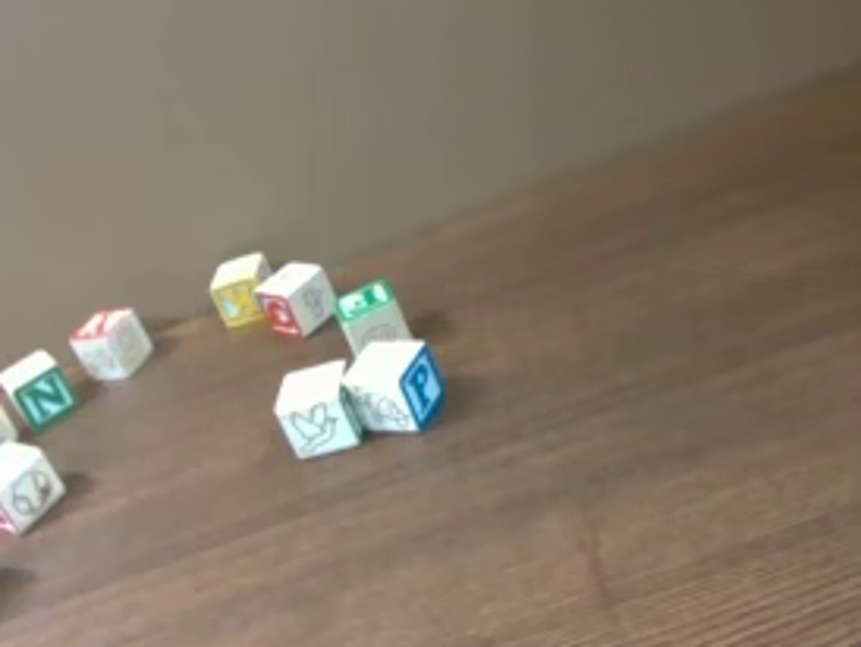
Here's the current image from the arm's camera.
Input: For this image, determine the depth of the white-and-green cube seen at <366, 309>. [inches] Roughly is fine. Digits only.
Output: 20
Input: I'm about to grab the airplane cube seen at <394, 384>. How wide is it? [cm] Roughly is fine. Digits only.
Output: 4
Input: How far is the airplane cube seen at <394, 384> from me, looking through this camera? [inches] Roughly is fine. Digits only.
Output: 17
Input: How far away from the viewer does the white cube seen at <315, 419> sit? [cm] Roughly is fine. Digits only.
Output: 45
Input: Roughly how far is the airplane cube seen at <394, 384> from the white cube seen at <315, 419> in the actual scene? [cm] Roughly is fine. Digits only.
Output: 4
